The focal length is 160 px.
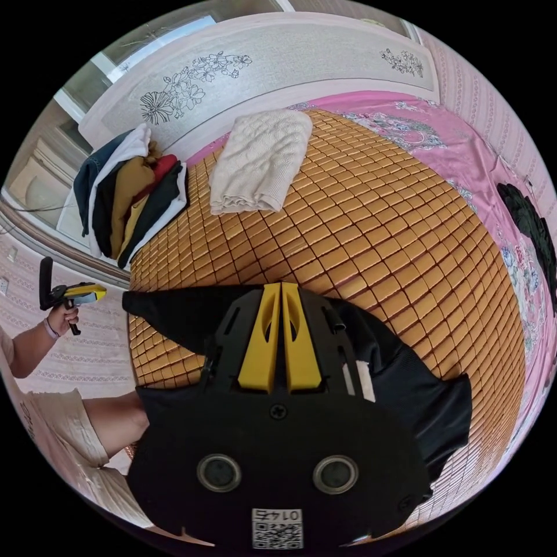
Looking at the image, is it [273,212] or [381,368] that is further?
[273,212]

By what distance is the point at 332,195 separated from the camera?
22.6cm

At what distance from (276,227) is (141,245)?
37.5cm

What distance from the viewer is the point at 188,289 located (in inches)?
9.56

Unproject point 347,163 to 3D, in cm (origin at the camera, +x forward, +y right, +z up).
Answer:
(23.9, 12.7, 22.8)

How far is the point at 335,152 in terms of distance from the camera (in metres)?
0.254

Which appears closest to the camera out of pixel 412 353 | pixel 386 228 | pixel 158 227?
pixel 412 353

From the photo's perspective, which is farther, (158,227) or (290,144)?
(158,227)

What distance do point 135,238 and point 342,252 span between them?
17.99 inches

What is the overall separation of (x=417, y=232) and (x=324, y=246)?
0.460 ft

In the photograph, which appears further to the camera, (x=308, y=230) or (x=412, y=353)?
(x=308, y=230)

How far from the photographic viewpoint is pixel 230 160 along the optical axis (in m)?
0.251

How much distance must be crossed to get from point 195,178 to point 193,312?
37.9 centimetres

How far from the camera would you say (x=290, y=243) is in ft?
0.721

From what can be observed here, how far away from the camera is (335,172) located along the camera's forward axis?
0.238 meters

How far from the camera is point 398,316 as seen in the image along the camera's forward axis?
156 millimetres

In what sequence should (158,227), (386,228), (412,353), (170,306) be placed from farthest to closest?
(158,227)
(170,306)
(386,228)
(412,353)

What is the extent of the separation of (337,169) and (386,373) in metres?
0.315

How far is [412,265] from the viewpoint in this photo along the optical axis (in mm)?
165

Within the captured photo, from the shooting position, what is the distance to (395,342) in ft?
0.460

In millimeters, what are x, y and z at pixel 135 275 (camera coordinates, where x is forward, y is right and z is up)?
(331, -380, 27)

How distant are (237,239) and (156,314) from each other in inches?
7.81

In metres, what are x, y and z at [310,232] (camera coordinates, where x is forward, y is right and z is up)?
(0.216, 0.042, 0.074)
